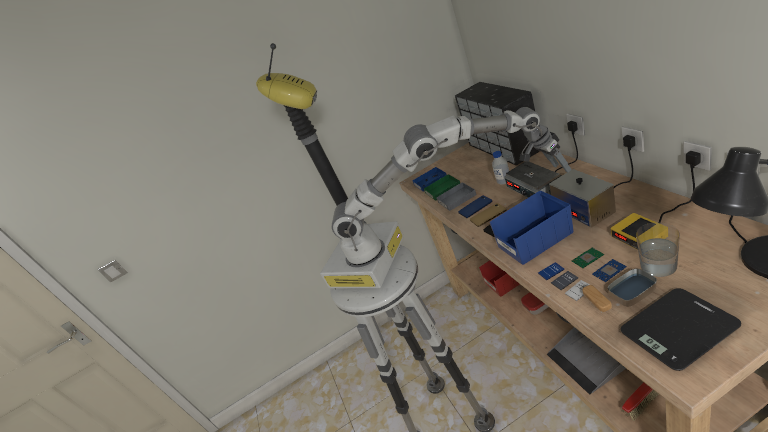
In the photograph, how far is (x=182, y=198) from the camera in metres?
1.965

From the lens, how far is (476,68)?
220.8cm

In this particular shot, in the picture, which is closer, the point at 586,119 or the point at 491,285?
the point at 586,119

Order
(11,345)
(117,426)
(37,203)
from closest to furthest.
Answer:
(37,203)
(11,345)
(117,426)

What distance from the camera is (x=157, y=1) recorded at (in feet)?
5.404

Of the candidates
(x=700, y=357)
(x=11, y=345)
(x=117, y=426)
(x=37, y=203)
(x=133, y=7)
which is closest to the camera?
(x=700, y=357)

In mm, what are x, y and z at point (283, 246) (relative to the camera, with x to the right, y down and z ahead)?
(-540, 164, 2255)

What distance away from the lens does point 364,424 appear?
2.199 m

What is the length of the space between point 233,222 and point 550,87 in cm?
159.9

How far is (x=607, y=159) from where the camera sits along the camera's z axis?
1.695 meters

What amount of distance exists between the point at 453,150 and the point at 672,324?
5.057 feet

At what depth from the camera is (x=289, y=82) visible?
1291mm

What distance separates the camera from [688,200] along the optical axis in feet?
4.639

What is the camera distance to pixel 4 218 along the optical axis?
5.674 ft

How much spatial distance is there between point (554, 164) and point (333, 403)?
177.8 cm

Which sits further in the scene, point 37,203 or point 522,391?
point 522,391

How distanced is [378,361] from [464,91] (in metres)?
1.379

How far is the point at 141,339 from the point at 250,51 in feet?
5.042

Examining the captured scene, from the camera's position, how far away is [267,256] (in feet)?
7.355

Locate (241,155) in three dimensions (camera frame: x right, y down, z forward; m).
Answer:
(-0.676, -0.287, 1.992)

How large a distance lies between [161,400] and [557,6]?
106.40 inches

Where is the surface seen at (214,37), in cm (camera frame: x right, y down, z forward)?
(-71.3, -75.1, 176.6)

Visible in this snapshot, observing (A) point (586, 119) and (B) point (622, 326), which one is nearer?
(B) point (622, 326)
